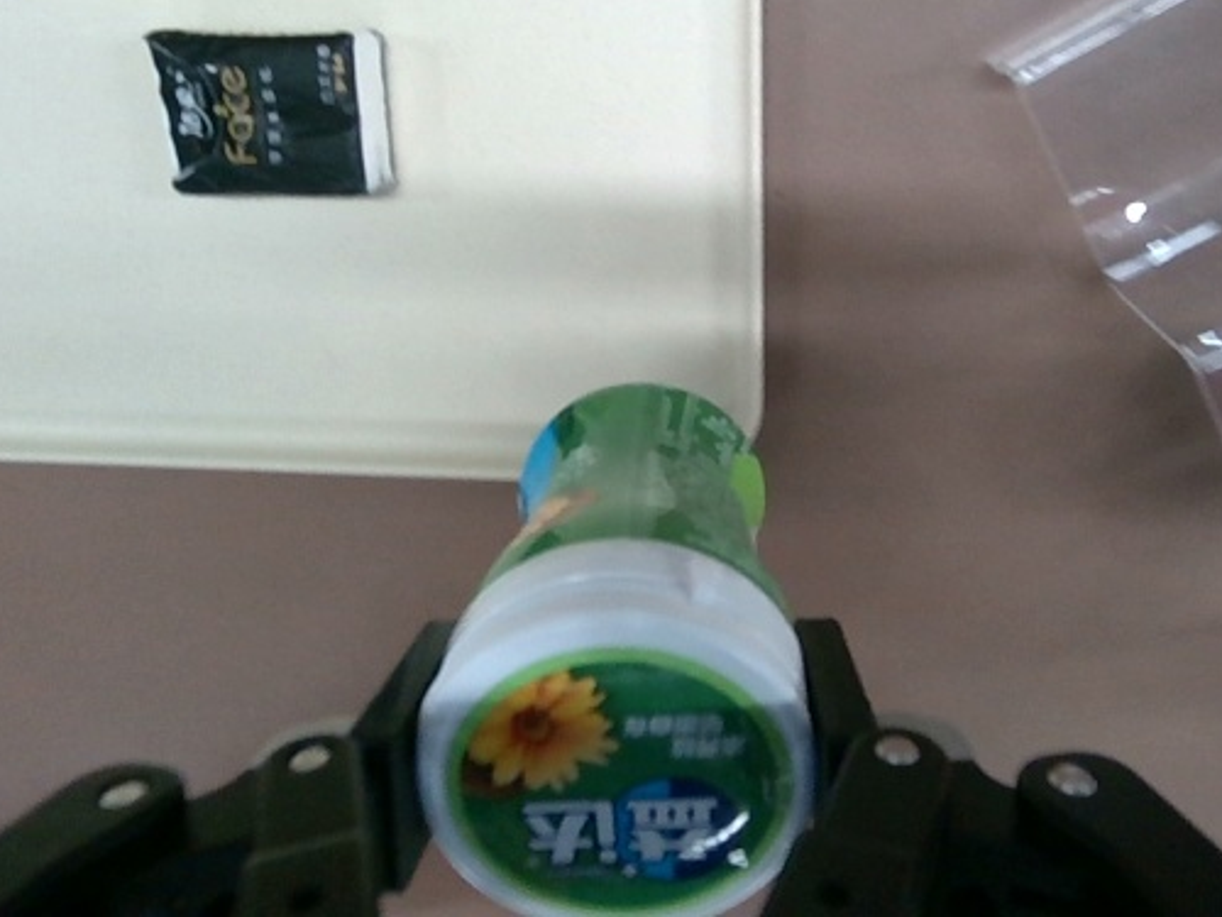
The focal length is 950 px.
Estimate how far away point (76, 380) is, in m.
0.380
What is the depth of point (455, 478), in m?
0.376
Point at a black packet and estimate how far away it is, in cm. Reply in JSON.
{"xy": [277, 116], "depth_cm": 30.7}
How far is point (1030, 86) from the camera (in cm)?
31.0
